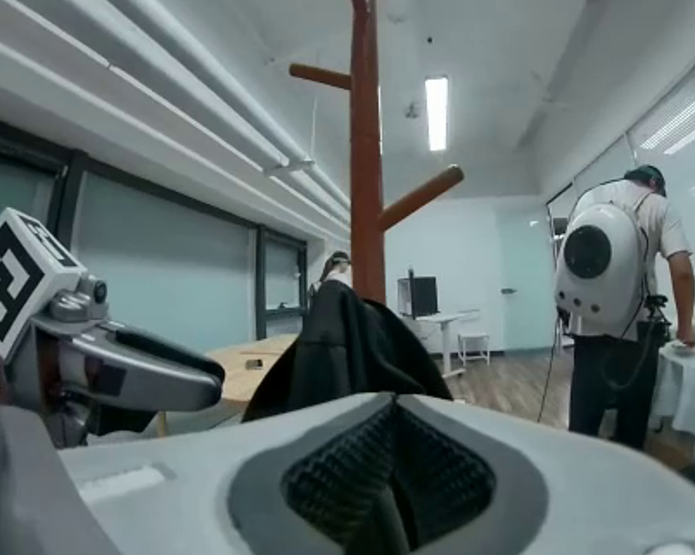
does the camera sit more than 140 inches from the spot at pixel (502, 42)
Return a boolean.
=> False
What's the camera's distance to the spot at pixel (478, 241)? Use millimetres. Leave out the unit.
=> 3780
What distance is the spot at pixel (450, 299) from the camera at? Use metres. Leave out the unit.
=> 3.864
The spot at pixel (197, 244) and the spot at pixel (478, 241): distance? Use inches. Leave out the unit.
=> 147.4
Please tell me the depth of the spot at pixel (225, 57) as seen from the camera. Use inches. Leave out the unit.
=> 63.8
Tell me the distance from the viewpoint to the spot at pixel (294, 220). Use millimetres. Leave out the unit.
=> 2857
